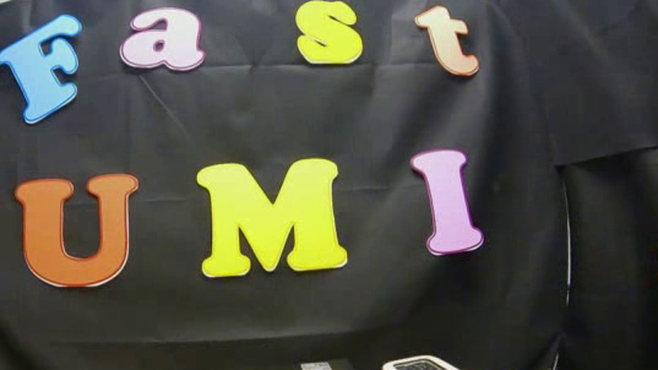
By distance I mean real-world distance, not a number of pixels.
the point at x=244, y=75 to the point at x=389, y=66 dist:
41.5 cm.
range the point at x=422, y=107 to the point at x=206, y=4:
69.0 cm.
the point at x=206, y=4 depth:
100.4 cm.
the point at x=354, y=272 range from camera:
93.1 cm.
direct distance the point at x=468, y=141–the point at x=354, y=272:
50.2 cm.
